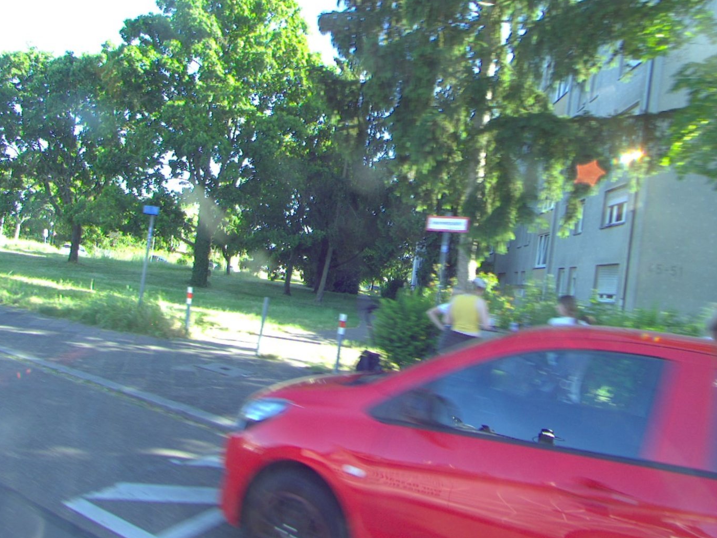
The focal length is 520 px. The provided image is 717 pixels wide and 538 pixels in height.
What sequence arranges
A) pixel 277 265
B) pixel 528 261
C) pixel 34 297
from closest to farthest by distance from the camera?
1. pixel 34 297
2. pixel 528 261
3. pixel 277 265

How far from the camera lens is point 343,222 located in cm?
2925

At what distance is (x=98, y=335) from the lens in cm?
845

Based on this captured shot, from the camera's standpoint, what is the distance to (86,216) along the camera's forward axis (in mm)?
24608

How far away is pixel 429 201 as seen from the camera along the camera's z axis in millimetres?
12386

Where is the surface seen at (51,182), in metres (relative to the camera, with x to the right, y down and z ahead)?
(-17.58, -4.79, 28.26)

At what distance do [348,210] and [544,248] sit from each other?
425 inches

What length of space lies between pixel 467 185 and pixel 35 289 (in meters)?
10.9

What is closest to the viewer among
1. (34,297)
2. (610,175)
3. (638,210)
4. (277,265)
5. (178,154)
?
(610,175)

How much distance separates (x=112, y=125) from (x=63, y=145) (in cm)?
818

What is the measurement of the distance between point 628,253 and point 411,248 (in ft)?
48.0

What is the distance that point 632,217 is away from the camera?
1733 cm

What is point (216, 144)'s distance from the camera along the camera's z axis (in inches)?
886

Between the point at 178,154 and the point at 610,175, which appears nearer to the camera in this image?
the point at 610,175

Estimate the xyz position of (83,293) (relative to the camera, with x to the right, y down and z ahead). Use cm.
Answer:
(-799, 67, 1441)

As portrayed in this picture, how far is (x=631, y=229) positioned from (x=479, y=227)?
10660 millimetres

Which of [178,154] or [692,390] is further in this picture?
[178,154]

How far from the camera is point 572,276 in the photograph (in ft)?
71.9

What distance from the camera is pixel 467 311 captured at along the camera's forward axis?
610 centimetres

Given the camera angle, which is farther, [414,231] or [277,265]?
[277,265]

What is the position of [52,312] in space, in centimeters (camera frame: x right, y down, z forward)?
(-608, 83, 981)

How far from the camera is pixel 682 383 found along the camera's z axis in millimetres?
2045

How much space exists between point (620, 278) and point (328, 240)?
14.7 metres
